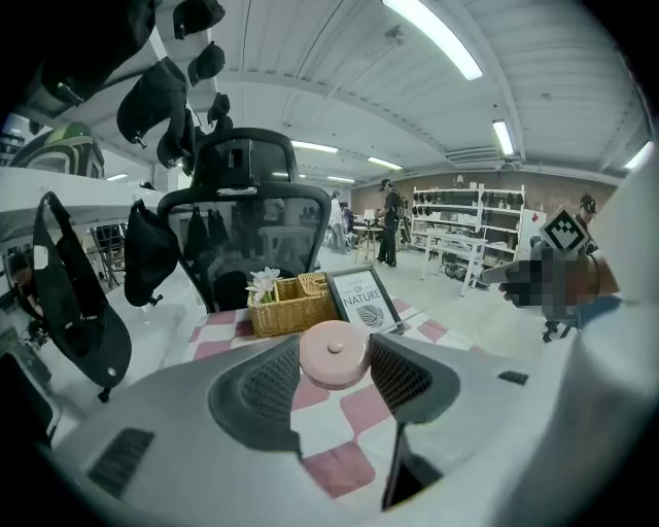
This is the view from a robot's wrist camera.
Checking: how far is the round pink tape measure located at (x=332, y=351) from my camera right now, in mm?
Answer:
107
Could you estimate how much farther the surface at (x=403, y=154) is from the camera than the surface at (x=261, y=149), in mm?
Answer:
3280
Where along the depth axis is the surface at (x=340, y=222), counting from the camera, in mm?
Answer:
3531
